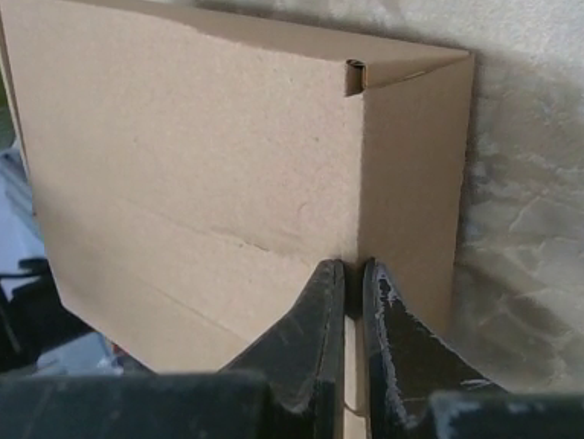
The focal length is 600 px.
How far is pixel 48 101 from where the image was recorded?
8.99 inches

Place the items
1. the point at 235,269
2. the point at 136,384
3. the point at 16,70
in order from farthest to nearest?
the point at 16,70
the point at 235,269
the point at 136,384

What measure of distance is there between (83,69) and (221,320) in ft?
0.306

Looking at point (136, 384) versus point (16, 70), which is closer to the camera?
point (136, 384)

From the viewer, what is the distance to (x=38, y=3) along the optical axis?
0.211 metres

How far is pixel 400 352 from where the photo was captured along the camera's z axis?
84 millimetres

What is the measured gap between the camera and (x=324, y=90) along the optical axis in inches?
5.05

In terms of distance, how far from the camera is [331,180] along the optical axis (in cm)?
13.6

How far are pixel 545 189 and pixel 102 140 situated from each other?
0.143 meters

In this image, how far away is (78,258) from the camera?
26.2 cm

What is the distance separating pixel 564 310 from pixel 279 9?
0.147 meters

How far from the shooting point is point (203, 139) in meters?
0.166

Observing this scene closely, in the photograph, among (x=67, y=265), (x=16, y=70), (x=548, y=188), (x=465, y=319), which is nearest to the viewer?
(x=548, y=188)

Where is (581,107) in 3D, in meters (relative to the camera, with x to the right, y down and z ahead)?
(0.072, -0.028, 0.140)

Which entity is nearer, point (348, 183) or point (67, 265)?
point (348, 183)

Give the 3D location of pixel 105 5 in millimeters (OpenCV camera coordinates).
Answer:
(-56, -65, 186)

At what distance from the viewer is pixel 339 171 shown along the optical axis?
0.438 feet

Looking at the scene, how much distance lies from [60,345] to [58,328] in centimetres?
1.8

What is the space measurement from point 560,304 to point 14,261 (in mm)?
789

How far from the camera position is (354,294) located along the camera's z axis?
0.112 metres

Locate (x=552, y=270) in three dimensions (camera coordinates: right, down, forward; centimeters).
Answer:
(7.4, 1.5, 16.5)

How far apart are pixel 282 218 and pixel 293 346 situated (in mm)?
67
